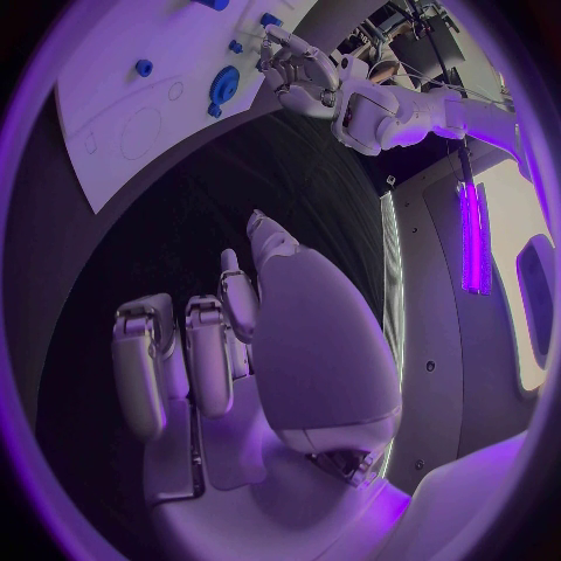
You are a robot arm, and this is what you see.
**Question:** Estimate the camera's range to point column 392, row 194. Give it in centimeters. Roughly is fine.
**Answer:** The depth is 240 cm.

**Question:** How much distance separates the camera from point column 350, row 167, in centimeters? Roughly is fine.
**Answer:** Close to 195 cm.

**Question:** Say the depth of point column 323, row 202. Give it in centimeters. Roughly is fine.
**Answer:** Close to 124 cm.

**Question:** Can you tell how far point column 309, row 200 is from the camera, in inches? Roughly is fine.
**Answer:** Roughly 44 in from the viewpoint.

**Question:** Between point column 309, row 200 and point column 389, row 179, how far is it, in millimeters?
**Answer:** roughly 2612 mm

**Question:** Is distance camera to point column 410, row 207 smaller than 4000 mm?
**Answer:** yes

